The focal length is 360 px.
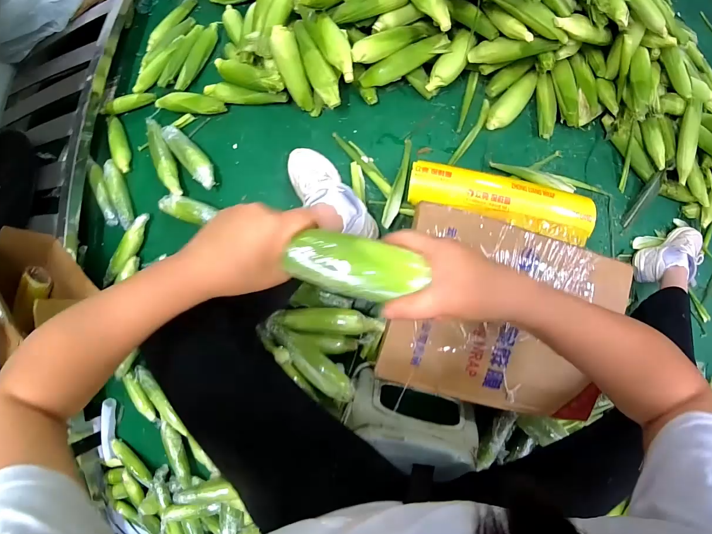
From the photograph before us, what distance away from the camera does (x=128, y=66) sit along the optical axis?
933 millimetres

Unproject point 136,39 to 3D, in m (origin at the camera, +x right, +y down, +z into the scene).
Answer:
(-0.780, -0.826, 0.927)

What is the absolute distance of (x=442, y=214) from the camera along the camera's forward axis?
0.583 metres

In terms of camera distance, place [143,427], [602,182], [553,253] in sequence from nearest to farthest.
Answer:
[553,253], [602,182], [143,427]

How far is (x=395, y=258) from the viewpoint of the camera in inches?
12.91

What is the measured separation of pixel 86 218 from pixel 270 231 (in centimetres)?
96.6

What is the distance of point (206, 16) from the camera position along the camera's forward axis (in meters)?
0.910

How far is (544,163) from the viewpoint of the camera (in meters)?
0.755

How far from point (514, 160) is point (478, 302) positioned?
24.32 inches

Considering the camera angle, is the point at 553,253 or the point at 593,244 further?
the point at 593,244

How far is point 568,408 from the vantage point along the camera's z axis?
1.738 ft

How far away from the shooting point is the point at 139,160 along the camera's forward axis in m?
0.899

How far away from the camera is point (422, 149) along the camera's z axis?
0.793 m

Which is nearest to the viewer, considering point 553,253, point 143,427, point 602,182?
point 553,253

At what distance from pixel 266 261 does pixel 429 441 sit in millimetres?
380

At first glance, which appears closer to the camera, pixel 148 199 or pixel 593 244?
pixel 593 244

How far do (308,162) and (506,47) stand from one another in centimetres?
50.4

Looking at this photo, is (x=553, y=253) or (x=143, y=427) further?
(x=143, y=427)

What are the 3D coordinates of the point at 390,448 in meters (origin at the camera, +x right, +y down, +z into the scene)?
(0.055, 0.269, 0.486)

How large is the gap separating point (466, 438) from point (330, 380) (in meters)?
0.279

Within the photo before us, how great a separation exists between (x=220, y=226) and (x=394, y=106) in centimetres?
64.8

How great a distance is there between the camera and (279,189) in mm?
830

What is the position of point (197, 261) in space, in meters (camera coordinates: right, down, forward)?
(-0.134, -0.004, 0.286)
